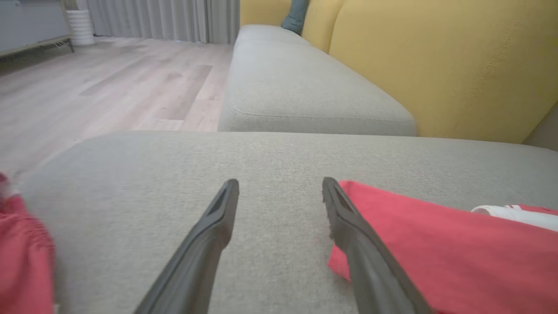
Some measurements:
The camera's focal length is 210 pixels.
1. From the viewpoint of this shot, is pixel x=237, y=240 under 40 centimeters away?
Yes.
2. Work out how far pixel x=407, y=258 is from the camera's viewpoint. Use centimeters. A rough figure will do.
15 centimeters.
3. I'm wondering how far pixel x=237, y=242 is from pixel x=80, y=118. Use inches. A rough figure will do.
54 inches.
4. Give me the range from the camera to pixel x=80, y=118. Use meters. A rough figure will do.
1.07 meters.
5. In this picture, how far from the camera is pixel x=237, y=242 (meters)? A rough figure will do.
0.19 meters.
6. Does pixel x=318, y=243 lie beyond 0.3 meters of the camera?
No.
